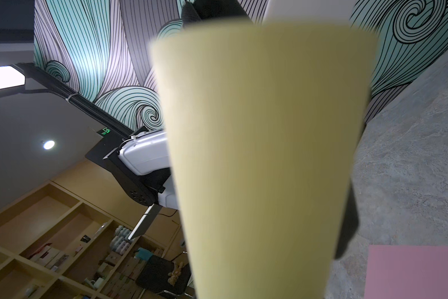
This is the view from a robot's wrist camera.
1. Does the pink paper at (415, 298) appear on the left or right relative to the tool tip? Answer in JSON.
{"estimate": "right"}
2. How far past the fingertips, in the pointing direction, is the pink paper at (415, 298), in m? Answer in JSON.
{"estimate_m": 0.084}
